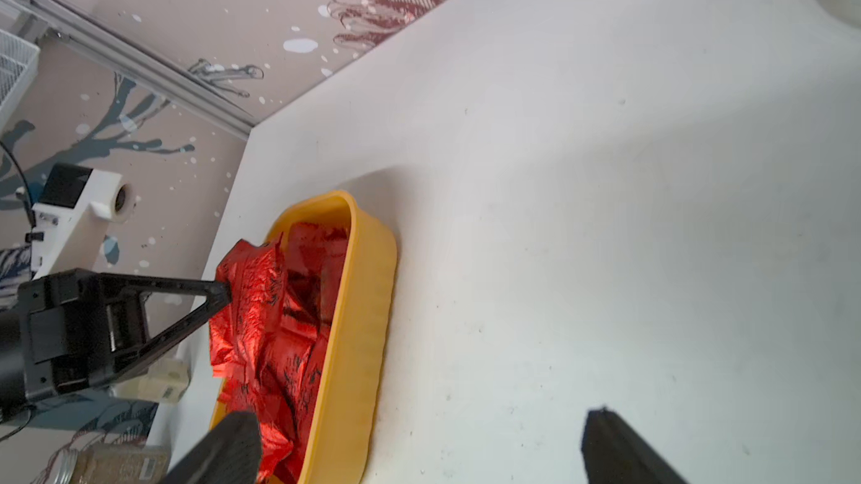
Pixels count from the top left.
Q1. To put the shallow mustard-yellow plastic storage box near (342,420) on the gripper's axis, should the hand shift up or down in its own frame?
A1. down

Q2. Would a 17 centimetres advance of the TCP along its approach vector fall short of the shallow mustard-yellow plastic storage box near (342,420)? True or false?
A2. false

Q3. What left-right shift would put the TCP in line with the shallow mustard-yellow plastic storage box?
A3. left by 5.4 centimetres

